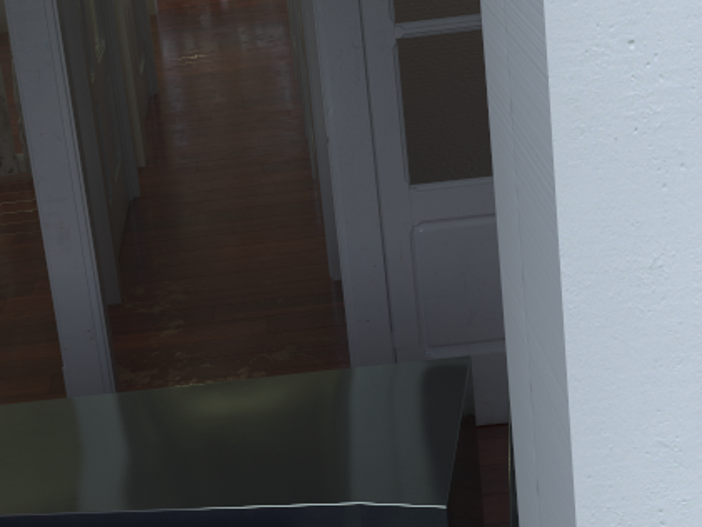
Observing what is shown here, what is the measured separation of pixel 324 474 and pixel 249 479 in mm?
140

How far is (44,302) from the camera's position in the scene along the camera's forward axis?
17.8ft

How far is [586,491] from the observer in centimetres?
107

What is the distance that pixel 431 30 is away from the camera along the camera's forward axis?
3873mm

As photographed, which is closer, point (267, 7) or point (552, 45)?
point (552, 45)

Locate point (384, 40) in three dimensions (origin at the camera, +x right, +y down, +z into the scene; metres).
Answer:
(0.09, -0.58, 3.87)

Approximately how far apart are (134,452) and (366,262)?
130cm

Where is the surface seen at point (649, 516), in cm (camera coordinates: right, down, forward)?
(21, 17, 108)

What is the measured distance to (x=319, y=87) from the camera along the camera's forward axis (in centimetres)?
513

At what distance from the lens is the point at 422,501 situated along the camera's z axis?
269cm

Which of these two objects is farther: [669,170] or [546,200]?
[669,170]

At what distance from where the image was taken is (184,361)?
4.87 m

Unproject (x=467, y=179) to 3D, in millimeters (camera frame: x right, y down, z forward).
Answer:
(314, -230, 4047)

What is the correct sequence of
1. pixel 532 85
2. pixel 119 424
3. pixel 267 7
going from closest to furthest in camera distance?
pixel 532 85, pixel 119 424, pixel 267 7

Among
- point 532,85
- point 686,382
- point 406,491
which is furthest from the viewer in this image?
point 406,491

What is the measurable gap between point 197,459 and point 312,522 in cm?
29

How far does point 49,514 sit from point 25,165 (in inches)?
171

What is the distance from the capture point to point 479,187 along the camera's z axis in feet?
13.3

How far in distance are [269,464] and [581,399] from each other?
73.2 inches

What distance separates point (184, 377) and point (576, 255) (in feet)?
12.6

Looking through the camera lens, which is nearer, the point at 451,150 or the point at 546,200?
the point at 546,200

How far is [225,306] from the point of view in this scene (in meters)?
5.26

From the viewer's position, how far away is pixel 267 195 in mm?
6331
